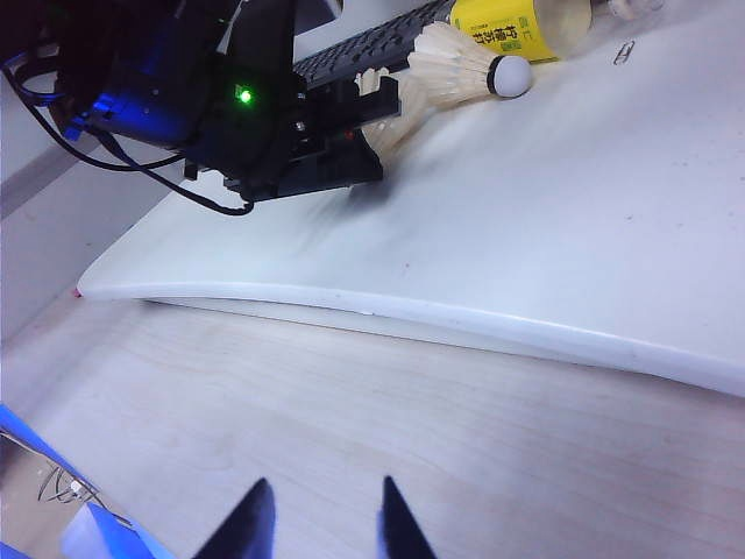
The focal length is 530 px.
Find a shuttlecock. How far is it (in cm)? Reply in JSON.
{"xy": [459, 70], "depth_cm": 37.7}
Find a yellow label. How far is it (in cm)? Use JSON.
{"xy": [503, 26], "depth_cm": 38.2}
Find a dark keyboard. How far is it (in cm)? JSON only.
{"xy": [384, 46], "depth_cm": 57.3}
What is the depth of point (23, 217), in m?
0.756
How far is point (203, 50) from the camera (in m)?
0.237
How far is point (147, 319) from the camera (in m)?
0.559
